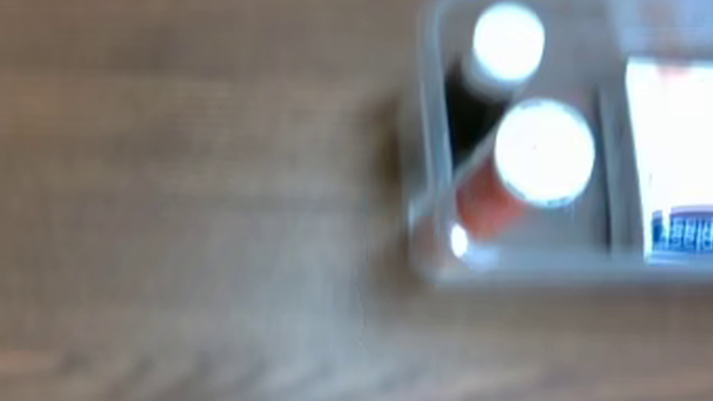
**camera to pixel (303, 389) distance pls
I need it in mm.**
It's about 353 mm away.

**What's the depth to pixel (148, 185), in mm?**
About 368 mm from the camera.

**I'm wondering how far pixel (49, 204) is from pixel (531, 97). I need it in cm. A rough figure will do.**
The distance is about 28 cm.

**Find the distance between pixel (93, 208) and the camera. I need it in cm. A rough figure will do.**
Estimated at 36 cm.

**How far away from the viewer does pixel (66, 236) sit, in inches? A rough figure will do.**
Its depth is about 14 in.

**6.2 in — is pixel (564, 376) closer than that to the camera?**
No

